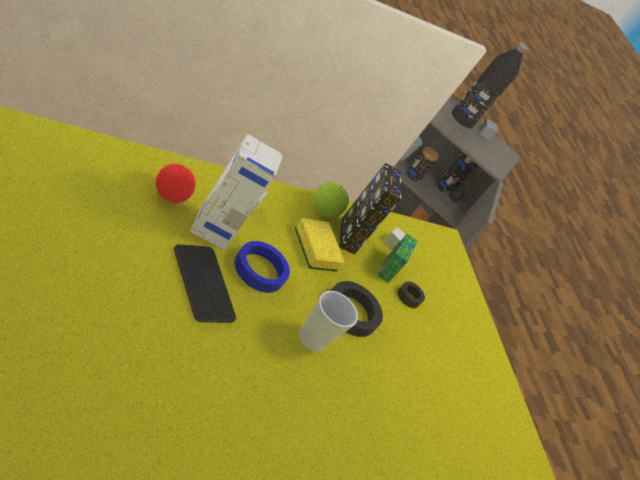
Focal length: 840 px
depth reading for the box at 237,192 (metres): 1.43
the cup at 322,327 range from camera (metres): 1.42
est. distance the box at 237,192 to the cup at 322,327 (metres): 0.27
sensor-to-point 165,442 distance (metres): 1.19
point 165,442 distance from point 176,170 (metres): 0.51
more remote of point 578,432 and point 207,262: point 578,432
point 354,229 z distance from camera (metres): 1.66
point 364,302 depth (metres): 1.61
